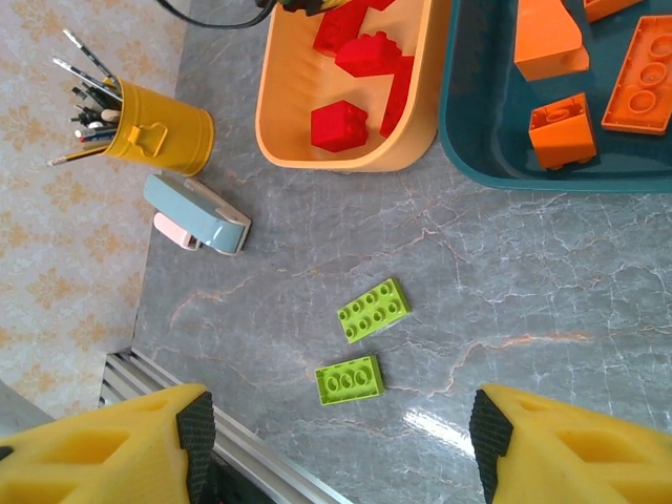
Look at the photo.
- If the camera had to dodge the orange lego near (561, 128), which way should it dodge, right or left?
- Left
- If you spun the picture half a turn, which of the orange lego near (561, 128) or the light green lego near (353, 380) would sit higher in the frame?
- The light green lego
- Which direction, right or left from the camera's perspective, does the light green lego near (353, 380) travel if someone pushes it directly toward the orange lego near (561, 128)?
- Right
